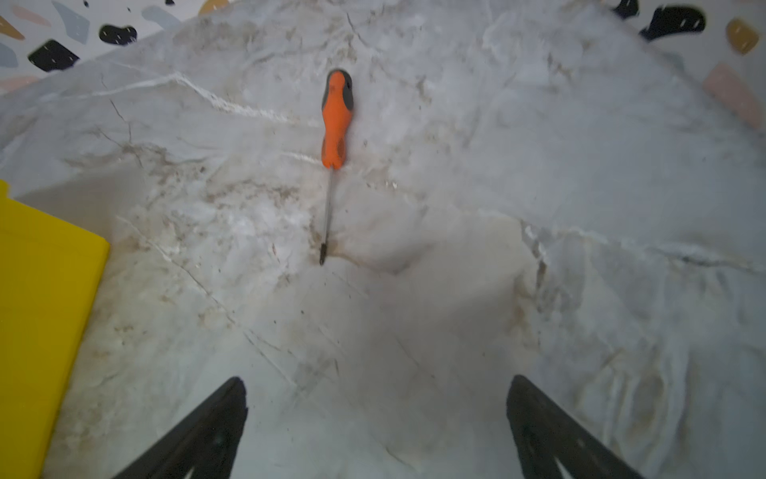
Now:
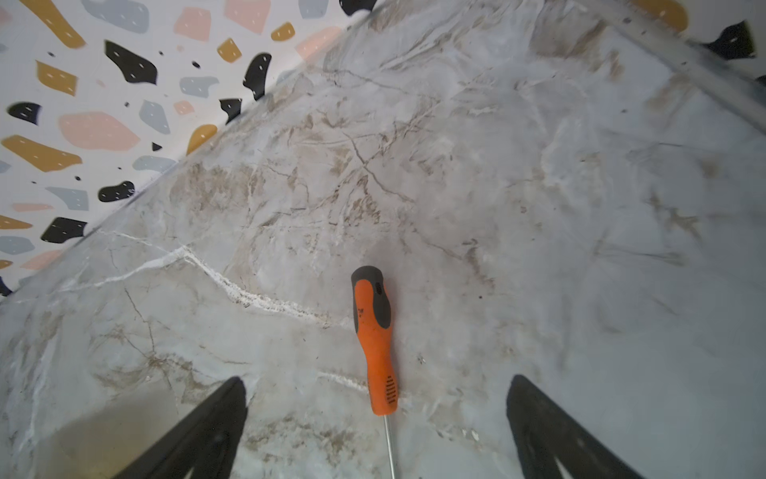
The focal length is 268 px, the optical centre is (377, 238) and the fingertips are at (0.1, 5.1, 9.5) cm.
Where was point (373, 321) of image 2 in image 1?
[341, 100]
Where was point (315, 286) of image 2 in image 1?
[292, 100]
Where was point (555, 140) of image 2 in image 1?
[496, 23]
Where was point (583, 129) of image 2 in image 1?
[516, 19]
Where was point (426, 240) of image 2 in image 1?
[388, 74]
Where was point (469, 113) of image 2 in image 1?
[440, 4]
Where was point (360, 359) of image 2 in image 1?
[318, 140]
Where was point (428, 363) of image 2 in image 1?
[371, 146]
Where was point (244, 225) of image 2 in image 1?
[240, 61]
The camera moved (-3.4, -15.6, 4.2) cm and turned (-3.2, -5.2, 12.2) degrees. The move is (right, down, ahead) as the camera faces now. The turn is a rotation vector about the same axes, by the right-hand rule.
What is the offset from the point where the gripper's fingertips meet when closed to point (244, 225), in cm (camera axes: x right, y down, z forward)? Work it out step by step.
In image 1: (240, 61)
Lens distortion: small, but non-square pixels can throw off triangulation
Depth: about 26.2 cm
Right of the camera: about -13.0 cm
Down from the camera: about -1.1 cm
From the fingertips = (right, down, depth) - fingertips = (-13.0, -1.1, 26.2) - (0.1, 5.1, 9.5) = (-13.1, -6.2, 16.7) cm
Between the fingers? no
